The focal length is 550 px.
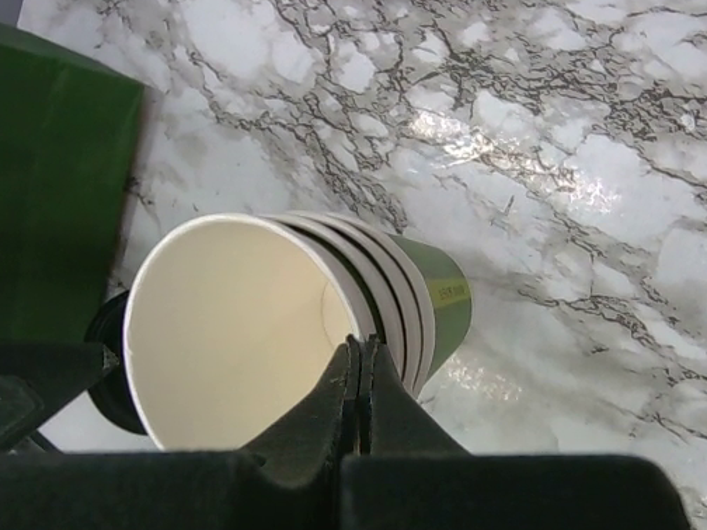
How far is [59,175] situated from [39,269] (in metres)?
0.063

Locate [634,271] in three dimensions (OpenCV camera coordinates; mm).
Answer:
(134, 3, 253)

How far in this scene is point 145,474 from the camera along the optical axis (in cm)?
3.4

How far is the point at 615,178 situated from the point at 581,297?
0.059 m

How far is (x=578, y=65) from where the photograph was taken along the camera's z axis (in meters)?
0.261

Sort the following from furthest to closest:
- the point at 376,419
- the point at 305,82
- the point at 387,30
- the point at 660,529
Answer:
1. the point at 305,82
2. the point at 387,30
3. the point at 376,419
4. the point at 660,529

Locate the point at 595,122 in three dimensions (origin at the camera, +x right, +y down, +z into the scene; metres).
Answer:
(0.116, -0.068, 0.259)

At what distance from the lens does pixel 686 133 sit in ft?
0.791

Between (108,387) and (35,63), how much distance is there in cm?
18.7

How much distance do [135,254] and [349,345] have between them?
30.2cm

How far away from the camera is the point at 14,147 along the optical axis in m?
0.314

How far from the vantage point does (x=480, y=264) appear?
0.944ft

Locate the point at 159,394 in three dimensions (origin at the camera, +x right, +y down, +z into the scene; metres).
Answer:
(-0.064, 0.043, 0.186)

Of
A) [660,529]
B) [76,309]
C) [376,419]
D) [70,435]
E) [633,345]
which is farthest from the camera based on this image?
[70,435]

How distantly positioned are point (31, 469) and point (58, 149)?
34.8 centimetres

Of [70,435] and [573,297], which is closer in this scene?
[573,297]

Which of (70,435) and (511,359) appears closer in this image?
(511,359)

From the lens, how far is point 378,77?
309 mm

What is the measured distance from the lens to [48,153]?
33.2 centimetres

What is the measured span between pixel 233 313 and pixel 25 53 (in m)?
0.202

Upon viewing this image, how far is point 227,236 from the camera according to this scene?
0.608 ft

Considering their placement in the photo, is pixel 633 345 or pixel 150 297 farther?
pixel 633 345

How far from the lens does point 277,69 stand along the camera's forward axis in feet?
1.113
